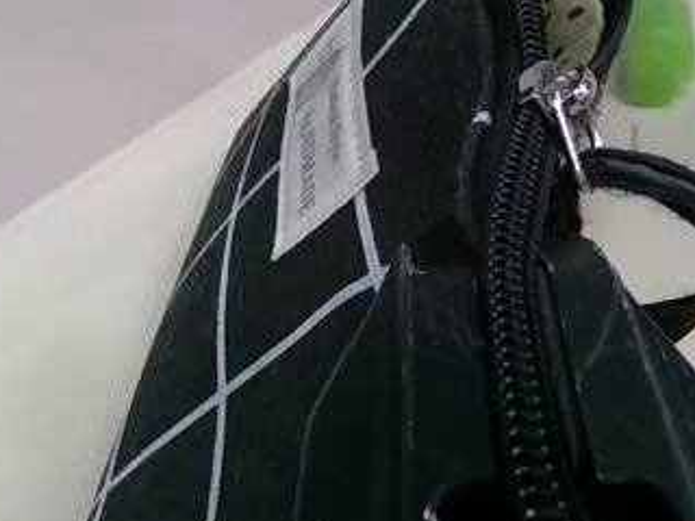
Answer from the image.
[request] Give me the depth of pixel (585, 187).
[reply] approx. 3.8 inches
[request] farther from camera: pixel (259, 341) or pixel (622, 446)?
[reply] pixel (259, 341)
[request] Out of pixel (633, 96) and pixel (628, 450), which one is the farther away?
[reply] pixel (633, 96)
